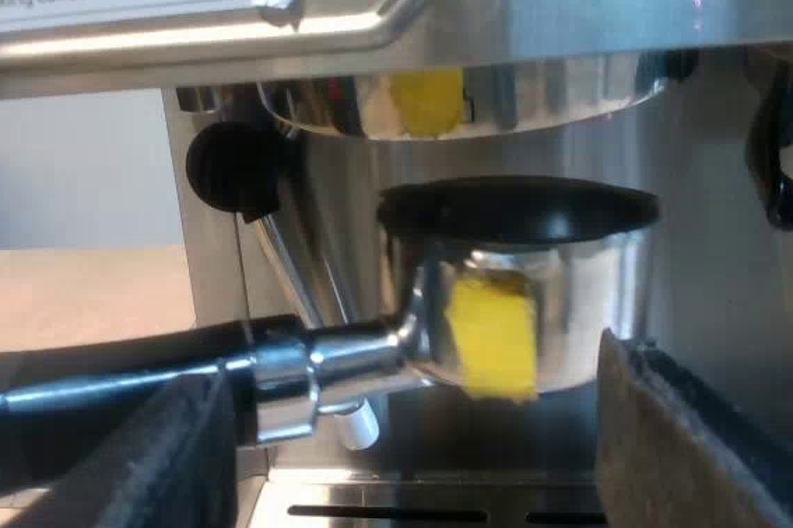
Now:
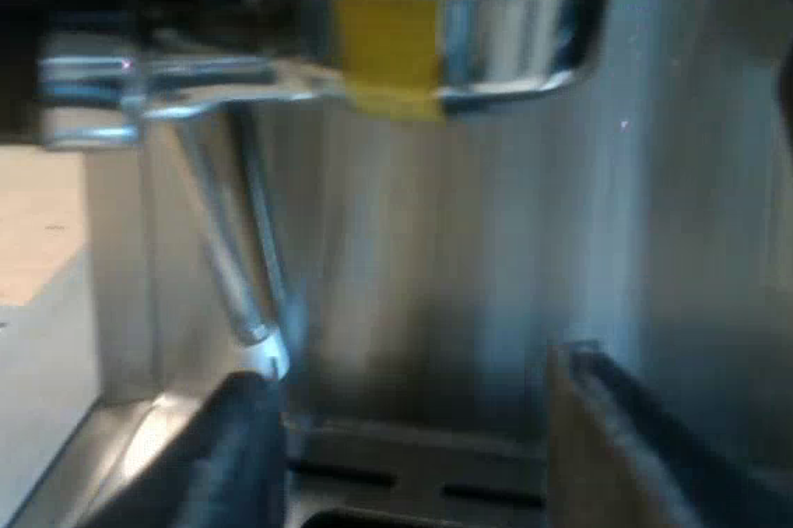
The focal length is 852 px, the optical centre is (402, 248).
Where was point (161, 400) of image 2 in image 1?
[271, 474]
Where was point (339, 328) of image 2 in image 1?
[421, 390]
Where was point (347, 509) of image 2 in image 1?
out of view
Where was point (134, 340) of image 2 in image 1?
hidden
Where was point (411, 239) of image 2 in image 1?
hidden
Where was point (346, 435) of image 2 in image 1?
[436, 484]
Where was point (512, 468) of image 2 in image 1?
[585, 495]
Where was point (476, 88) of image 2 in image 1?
moved
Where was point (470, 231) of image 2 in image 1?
hidden
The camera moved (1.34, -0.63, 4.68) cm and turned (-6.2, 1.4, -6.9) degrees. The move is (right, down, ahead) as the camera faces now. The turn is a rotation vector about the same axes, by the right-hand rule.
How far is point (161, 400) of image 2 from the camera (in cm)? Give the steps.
Same point in image 1: (271, 474)
Lens distortion: small
With the camera's turn undone = (271, 474) rotated by (6.2, -1.4, 6.9) degrees = (232, 361)
Shift in x = 232 - 161 = 71 px
Pixels from centre = 232 - 402 = -170 px
Depth = (focal length * move right - pixels from centre * move ahead) / shift = (852 * 1.34 - (-170) * 4.68) / 71 = (1141.68 - (-795.6)) / 71 = 1937.28 / 71 = 27.3 cm
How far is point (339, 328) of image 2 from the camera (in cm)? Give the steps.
Same point in image 1: (421, 390)
Lens distortion: small
With the camera's turn undone = (421, 390) rotated by (6.2, -1.4, 6.9) degrees = (389, 297)
Shift in x = 389 - 339 = 50 px
Pixels from centre = 389 - 402 = -13 px
Depth = (focal length * move right - pixels from centre * move ahead) / shift = (852 * 1.34 - (-13) * 4.68) / 50 = (1141.68 - (-60.84)) / 50 = 1202.52 / 50 = 24.1 cm
